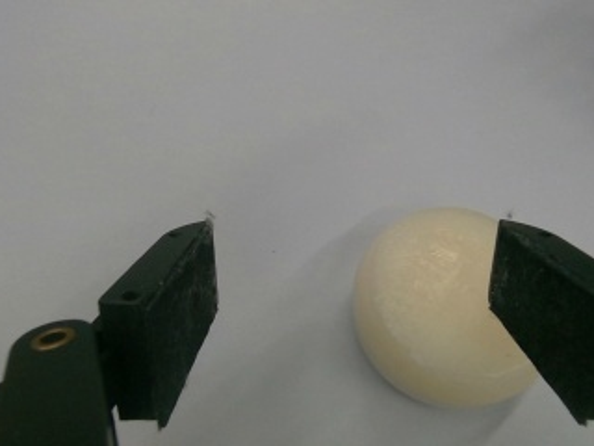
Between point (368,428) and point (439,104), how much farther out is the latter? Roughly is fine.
That's about 9 cm.
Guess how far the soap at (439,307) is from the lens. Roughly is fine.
I'd estimate 12 cm.
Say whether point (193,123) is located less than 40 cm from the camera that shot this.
Yes.
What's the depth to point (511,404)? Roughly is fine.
It's 14 cm away.
